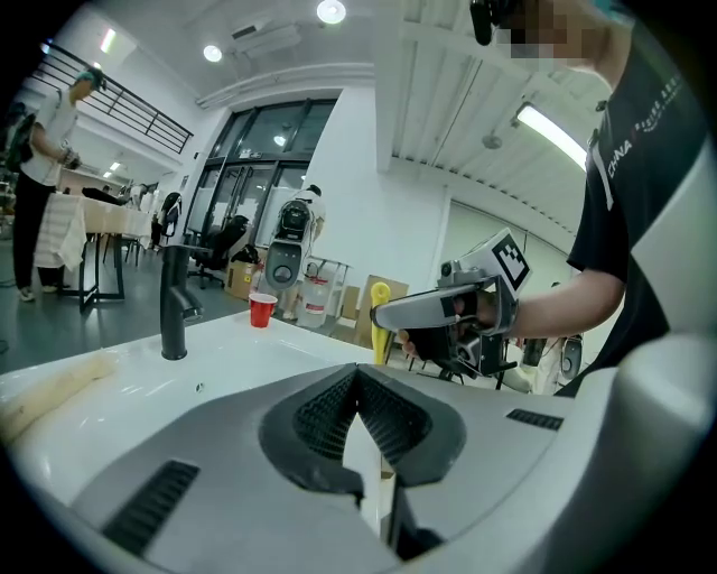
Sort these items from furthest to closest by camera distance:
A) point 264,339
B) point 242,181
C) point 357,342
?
point 242,181 → point 357,342 → point 264,339

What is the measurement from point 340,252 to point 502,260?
2.505m

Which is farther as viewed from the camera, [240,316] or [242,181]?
[242,181]

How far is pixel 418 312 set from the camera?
14.9cm

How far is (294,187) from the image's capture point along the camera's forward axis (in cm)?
300.1

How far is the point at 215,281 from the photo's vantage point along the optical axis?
2246 mm

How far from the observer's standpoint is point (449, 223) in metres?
2.466

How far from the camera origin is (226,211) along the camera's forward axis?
10.103 ft

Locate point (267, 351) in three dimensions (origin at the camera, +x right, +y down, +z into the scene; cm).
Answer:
(-19.3, 14.7, 32.8)

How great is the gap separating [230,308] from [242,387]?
1.850 meters

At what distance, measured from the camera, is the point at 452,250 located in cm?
248.2

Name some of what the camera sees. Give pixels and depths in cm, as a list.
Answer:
- red cup (261, 309): 39.5 cm
- brush (381, 299): 17.2 cm

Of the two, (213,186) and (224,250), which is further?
(213,186)

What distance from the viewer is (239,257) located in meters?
1.956

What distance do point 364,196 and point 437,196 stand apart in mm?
1178

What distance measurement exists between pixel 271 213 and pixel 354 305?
2.446m

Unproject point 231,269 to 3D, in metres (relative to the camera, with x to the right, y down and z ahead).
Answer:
(-1.678, -0.190, 1.966)

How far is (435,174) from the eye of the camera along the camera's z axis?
91.28 inches
